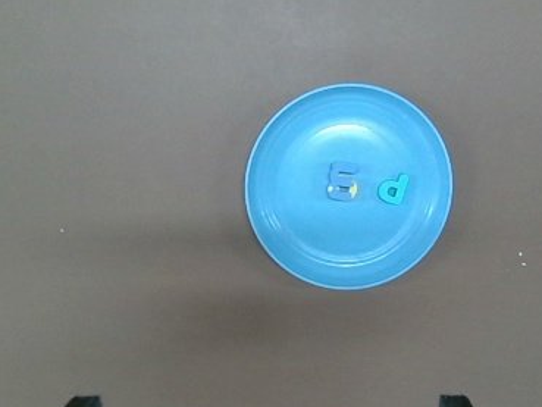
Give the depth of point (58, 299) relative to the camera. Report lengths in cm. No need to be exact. Approximately 58 centimetres.
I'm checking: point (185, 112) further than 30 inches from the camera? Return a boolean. False
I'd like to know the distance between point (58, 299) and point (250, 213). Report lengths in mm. Just about 216 millimetres.
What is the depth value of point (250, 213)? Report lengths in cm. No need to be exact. The depth is 54 centimetres.
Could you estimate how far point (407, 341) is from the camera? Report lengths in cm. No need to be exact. It's about 59 centimetres away.
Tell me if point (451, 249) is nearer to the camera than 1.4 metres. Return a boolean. True
